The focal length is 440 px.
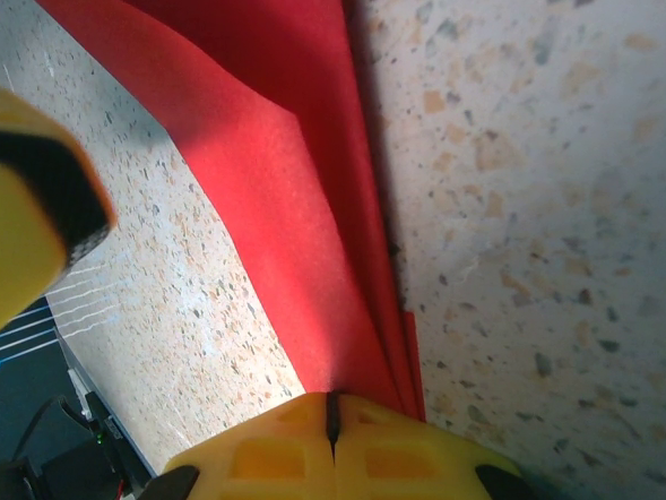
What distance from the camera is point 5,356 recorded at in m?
0.628

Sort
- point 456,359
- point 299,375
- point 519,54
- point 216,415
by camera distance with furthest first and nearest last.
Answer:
1. point 216,415
2. point 299,375
3. point 456,359
4. point 519,54

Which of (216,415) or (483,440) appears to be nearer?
(483,440)

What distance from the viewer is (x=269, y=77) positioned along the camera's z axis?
2.80 inches

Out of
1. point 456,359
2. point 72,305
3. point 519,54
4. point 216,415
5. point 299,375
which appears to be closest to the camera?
point 519,54

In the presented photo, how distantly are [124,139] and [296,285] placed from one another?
0.096m

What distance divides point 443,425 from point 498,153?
1.79 inches

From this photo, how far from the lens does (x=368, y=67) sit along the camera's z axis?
6.1cm

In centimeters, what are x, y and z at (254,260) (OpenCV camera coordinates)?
(-1.7, 0.2, 9.9)

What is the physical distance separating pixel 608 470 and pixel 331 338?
0.157 ft

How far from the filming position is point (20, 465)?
15.08 inches

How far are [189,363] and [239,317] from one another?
66 mm

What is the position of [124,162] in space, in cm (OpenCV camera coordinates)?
(-7.3, -3.1, 15.4)

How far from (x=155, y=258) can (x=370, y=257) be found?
0.385 ft

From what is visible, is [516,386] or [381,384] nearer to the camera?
[516,386]

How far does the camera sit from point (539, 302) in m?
0.053

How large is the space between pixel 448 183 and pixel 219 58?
4.7 cm

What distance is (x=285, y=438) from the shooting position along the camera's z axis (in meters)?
0.070

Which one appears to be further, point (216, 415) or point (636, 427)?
point (216, 415)

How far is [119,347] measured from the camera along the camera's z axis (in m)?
0.285

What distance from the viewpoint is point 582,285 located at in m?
0.048

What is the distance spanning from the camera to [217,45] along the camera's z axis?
3.00 inches

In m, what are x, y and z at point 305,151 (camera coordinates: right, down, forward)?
(-0.004, -0.016, 0.071)
